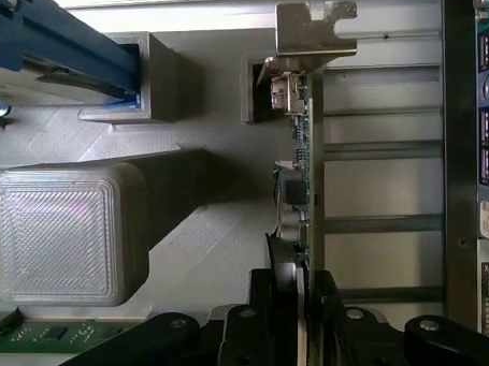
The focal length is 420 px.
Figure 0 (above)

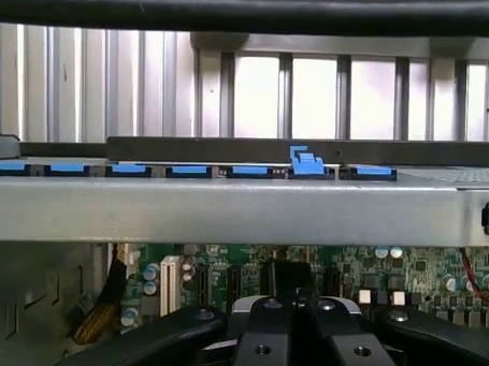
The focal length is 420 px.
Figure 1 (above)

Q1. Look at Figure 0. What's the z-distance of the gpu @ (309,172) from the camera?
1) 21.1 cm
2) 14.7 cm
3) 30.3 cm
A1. 2

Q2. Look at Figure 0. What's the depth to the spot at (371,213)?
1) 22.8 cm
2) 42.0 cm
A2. 1

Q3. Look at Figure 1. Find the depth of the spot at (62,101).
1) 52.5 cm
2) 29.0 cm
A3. 2

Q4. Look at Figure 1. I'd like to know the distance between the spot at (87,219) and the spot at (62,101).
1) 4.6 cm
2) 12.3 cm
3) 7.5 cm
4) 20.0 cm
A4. 4

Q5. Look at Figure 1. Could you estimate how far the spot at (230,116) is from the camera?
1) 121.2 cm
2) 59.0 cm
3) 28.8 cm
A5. 3

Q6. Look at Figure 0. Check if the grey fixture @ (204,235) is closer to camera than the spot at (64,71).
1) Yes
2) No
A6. 2

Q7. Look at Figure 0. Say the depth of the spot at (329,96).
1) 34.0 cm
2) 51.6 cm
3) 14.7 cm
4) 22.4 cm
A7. 4

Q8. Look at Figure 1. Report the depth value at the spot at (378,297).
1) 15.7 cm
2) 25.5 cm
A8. 2

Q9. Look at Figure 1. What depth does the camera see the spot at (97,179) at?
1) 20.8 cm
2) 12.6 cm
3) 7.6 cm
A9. 2

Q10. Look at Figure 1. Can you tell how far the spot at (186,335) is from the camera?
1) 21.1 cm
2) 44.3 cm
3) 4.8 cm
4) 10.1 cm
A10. 4

